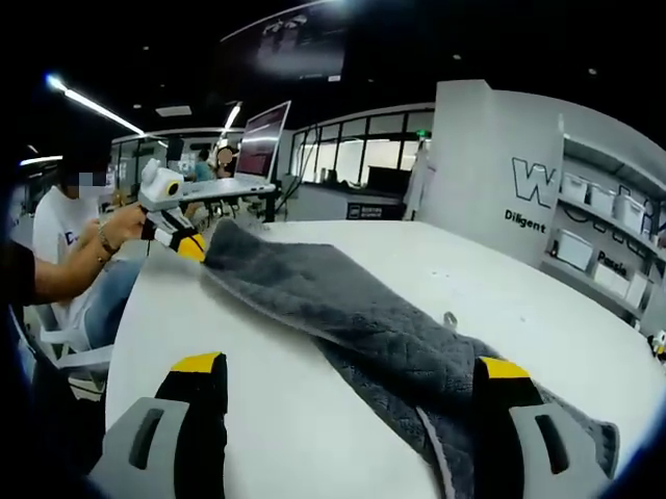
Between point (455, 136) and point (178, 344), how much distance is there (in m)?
3.031

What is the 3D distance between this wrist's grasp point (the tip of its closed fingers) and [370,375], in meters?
0.085

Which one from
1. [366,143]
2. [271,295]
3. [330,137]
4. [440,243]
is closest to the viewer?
[271,295]

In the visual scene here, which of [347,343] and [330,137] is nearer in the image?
[347,343]

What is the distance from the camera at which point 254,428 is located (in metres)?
0.123

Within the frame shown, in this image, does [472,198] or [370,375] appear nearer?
[370,375]

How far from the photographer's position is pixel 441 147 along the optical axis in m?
2.362

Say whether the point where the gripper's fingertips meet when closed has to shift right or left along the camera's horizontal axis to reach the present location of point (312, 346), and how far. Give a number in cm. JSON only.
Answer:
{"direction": "left", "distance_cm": 4.7}

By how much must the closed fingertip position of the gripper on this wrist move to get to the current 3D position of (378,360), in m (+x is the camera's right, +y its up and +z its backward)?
(0.021, -0.043, -0.068)

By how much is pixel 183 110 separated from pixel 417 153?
560.0cm

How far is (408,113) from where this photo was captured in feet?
10.835

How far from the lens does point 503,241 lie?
205.9cm

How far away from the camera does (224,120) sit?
444.9cm

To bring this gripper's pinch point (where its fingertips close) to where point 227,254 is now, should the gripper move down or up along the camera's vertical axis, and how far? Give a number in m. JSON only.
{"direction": "up", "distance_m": 0.063}

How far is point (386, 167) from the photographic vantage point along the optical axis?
3.742 metres

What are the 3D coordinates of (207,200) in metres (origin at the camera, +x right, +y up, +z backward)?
(-0.334, 0.142, -0.448)

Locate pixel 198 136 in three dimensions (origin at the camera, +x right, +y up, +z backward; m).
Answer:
(-4.083, 3.393, -4.412)

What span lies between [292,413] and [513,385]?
0.527 feet

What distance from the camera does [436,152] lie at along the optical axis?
7.954ft

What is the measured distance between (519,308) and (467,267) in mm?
214

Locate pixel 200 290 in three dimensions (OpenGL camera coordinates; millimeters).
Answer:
(-221, -49, -282)

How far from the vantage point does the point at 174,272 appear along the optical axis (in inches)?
12.15

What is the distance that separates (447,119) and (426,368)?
3037 mm

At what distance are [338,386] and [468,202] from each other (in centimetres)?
270.6

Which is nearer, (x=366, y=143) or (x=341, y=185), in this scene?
(x=341, y=185)

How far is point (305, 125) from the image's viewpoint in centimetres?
526.6

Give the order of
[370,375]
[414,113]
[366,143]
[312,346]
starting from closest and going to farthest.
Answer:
[370,375]
[312,346]
[414,113]
[366,143]
